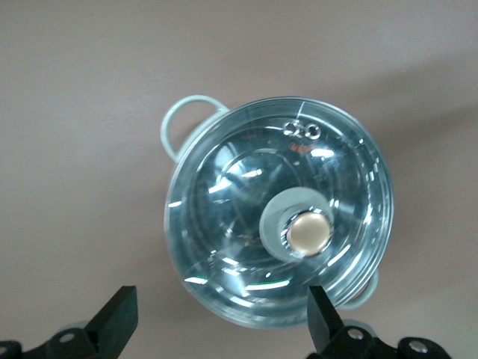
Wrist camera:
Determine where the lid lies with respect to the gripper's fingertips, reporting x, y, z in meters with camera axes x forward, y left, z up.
(0.093, -0.044, 0.044)

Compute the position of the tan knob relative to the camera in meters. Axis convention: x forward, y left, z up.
(0.239, -0.056, -0.040)

